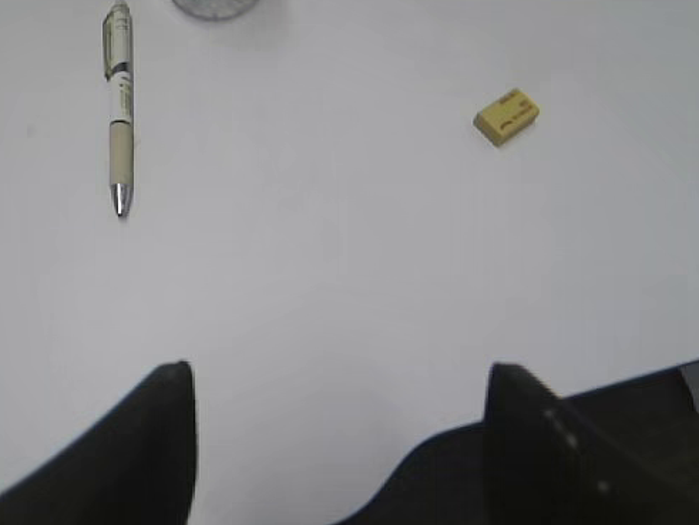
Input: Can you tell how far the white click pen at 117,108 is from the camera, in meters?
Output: 0.374
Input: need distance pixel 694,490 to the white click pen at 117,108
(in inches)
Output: 41.0
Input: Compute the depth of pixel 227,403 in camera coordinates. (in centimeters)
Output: 32.9
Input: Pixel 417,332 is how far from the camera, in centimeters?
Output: 35.7
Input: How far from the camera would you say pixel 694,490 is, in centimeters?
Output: 108.6
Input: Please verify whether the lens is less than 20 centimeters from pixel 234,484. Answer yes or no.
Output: no
